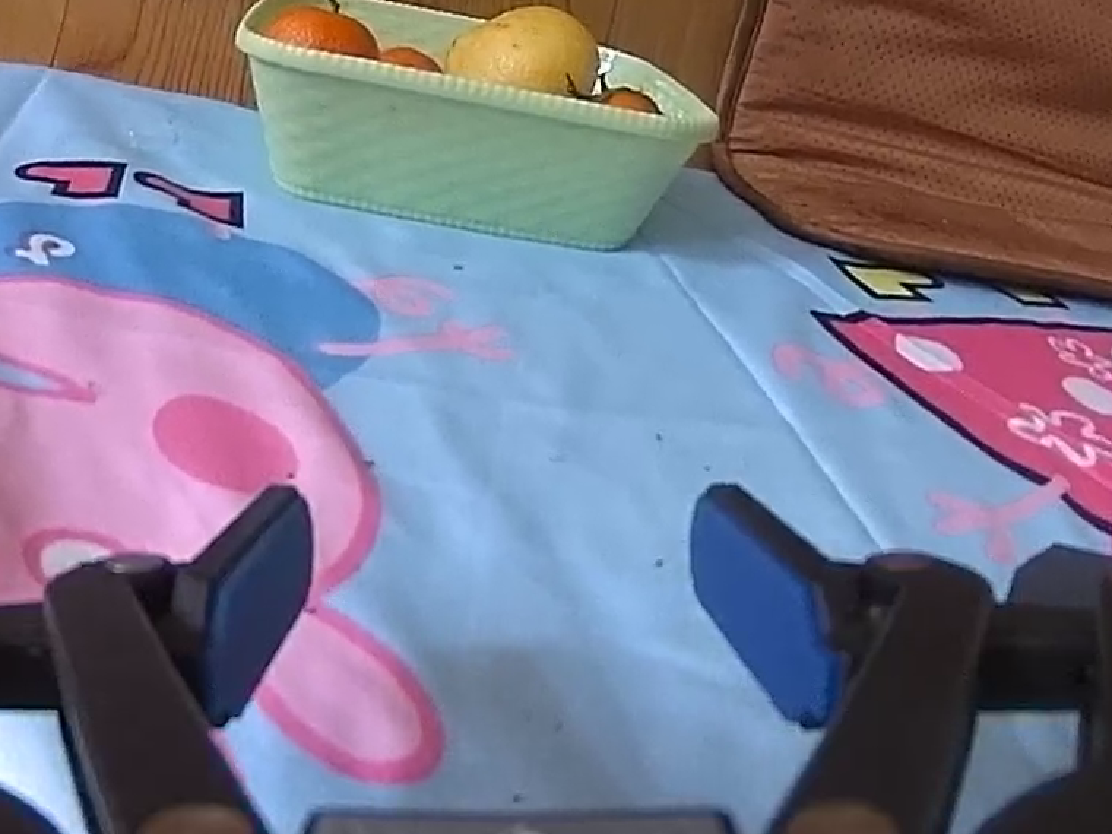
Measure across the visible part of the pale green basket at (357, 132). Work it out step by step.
True size ≈ 14.7 cm
Opposite edges: (254, 82), (679, 169)
Size in pixels = √((679 - 254)² + (169 - 82)²) = 434 px
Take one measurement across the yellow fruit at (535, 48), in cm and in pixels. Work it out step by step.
True size ≈ 5.6 cm
Opposite edges: (461, 35), (598, 59)
Size in pixels = √((598 - 461)² + (59 - 35)²) = 139 px
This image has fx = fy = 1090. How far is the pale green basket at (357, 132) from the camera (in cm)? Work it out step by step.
Depth = focal length · true size / size in pixels = 1090 · 14.7 / 434 = 36.9 cm
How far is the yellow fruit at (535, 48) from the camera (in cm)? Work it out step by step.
Depth = focal length · true size / size in pixels = 1090 · 5.6 / 139 = 43.9 cm
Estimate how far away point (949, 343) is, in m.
0.377
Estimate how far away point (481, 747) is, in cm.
16.5
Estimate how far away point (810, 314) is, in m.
0.370
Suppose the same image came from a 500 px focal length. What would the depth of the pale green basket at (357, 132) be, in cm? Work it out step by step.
Depth = focal length · true size / size in pixels = 500 · 14.7 / 434 = 16.9 cm
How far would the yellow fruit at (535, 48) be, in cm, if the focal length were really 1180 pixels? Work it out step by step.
Depth = focal length · true size / size in pixels = 1180 · 5.6 / 139 = 47.5 cm
